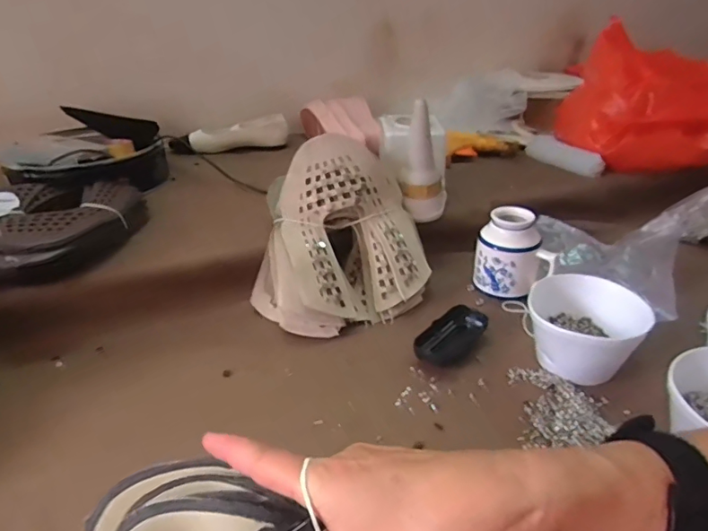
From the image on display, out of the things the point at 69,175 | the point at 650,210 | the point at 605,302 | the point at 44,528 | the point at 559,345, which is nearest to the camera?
the point at 44,528

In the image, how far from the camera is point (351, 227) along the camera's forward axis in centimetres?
73.3

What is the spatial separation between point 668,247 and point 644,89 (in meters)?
0.333

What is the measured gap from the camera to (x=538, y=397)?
54.8cm

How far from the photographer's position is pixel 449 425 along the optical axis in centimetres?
51.9

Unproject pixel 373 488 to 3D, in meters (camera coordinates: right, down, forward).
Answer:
(0.009, 0.099, 0.224)

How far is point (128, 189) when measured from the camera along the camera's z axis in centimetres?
78.5

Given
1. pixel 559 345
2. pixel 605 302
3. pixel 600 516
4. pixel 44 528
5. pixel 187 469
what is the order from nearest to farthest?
pixel 600 516 < pixel 187 469 < pixel 44 528 < pixel 559 345 < pixel 605 302

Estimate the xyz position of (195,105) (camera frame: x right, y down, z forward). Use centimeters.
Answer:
(-34.3, -34.7, 110.0)

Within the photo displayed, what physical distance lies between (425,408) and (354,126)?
0.663 m

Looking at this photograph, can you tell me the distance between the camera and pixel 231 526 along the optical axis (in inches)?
10.11

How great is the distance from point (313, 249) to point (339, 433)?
247 millimetres

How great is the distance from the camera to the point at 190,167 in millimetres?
975

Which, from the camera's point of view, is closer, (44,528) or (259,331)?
(44,528)

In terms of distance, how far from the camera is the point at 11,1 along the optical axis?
91.6 centimetres

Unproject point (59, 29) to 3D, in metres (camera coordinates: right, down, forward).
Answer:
(-0.551, -0.443, 0.957)

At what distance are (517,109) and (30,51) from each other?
3.337 ft

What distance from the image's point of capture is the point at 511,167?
98.5 centimetres

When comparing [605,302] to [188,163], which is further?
[188,163]

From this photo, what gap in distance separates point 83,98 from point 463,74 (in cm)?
82.8

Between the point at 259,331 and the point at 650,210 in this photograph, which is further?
the point at 650,210

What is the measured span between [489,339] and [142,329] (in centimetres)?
44.8

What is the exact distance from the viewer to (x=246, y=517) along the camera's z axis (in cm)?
25.8
